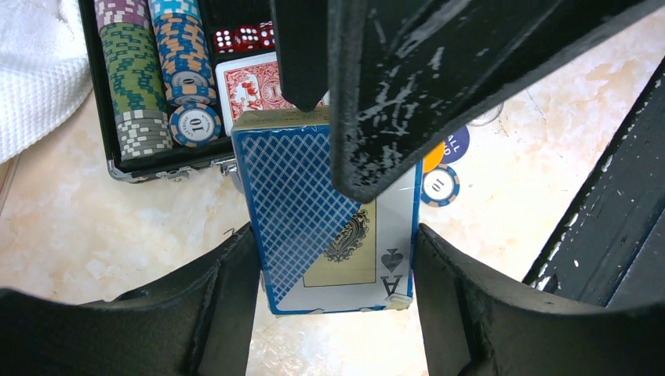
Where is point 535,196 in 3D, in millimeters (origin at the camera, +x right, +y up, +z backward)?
(183, -8, -312)

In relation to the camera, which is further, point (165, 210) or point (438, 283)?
point (165, 210)

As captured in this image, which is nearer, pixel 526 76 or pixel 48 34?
pixel 526 76

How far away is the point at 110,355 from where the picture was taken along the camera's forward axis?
5.2cm

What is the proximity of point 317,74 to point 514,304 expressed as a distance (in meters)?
0.090

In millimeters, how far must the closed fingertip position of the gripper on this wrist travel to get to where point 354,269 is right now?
19

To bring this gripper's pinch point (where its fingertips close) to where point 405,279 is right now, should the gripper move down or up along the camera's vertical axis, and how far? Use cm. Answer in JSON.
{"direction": "down", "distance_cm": 1.9}

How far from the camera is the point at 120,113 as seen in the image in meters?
0.263

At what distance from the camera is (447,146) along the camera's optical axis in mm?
311

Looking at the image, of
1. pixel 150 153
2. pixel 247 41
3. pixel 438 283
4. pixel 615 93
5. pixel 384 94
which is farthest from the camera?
pixel 615 93

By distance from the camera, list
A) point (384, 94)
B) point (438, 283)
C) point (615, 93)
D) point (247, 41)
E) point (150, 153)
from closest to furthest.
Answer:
point (384, 94) < point (438, 283) < point (150, 153) < point (247, 41) < point (615, 93)

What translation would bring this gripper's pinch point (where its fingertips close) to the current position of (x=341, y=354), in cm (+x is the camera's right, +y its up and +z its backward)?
(0.3, -12.6, -14.6)

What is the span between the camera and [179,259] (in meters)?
0.299

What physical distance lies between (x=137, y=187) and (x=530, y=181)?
36.0 cm

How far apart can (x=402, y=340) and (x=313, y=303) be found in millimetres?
184

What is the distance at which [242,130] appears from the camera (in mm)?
109

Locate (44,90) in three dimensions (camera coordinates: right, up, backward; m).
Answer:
(-0.235, 0.078, -0.268)

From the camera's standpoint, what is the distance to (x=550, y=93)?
1.053ft

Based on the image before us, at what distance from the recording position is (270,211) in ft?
0.407

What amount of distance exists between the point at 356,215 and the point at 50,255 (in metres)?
0.317

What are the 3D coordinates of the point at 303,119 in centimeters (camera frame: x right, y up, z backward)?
(-1.2, 2.3, -11.5)

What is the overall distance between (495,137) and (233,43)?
25.1cm

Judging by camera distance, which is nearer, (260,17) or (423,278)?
(423,278)

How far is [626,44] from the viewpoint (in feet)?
1.073

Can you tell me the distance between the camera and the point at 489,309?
7.0cm

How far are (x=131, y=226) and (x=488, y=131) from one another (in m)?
0.338

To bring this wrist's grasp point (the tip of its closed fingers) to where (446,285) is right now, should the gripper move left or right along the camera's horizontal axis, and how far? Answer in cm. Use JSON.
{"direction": "right", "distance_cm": 3.1}
